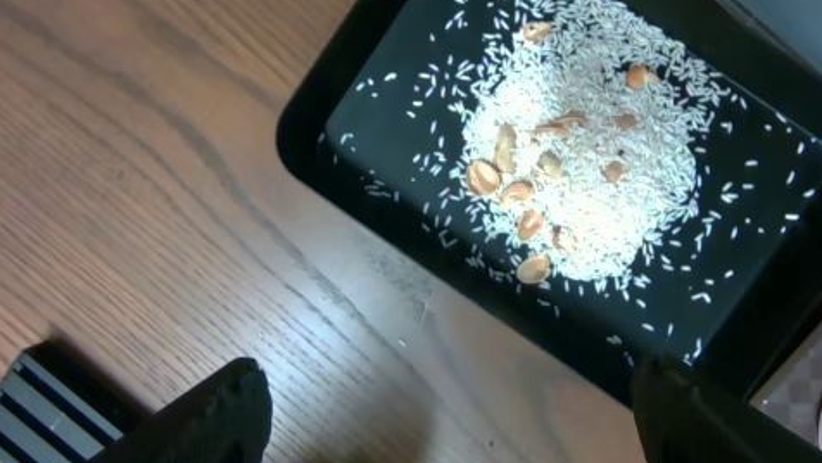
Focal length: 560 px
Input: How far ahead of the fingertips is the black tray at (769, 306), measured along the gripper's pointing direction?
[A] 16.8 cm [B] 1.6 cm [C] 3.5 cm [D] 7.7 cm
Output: A
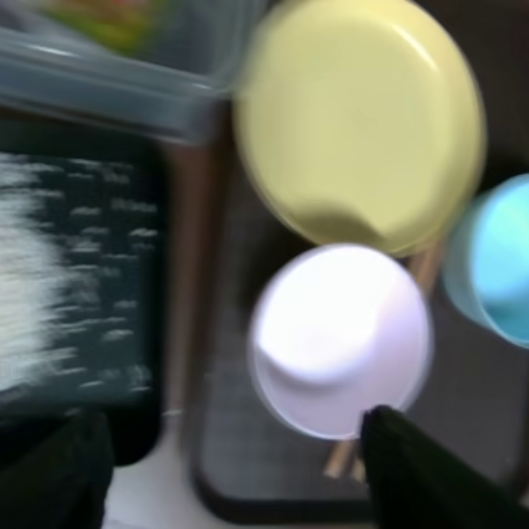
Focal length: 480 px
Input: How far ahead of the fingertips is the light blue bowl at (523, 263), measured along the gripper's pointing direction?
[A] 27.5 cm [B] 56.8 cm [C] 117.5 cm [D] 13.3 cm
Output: A
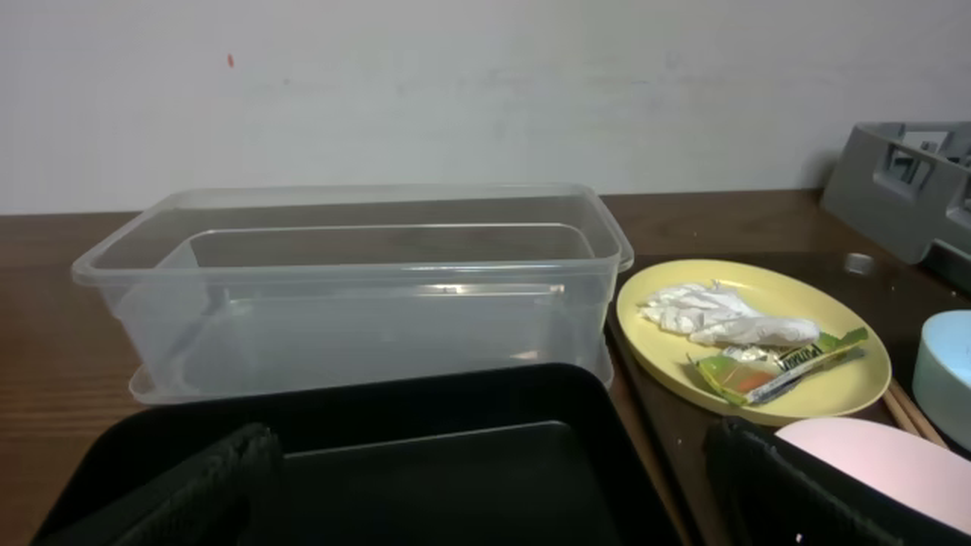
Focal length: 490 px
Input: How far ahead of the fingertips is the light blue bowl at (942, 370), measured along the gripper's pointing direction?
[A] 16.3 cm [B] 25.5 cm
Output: A
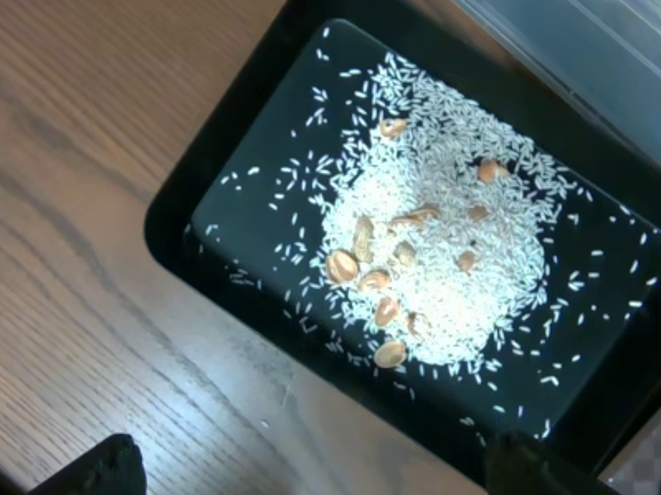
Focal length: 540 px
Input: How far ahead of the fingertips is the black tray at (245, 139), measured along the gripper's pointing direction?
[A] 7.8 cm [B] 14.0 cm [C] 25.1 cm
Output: C
